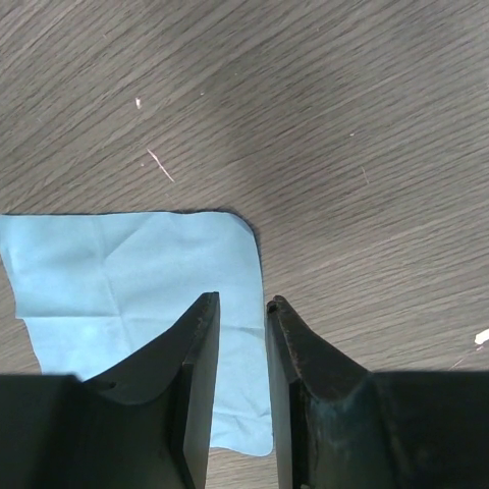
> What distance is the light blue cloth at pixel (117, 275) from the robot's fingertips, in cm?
8.1cm
